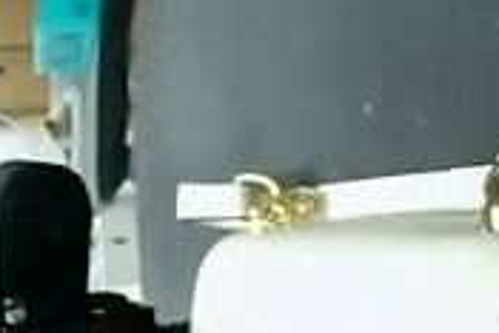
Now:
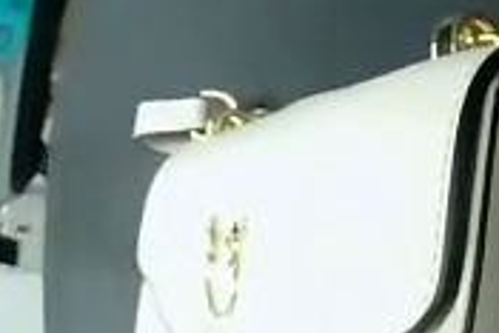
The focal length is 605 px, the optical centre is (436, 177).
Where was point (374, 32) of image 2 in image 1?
out of view
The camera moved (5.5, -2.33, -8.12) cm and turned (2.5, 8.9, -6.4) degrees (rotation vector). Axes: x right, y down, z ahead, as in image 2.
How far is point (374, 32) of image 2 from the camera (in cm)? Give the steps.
Same point in image 1: out of view, so can't triangulate
Depth ≈ 22.8 cm
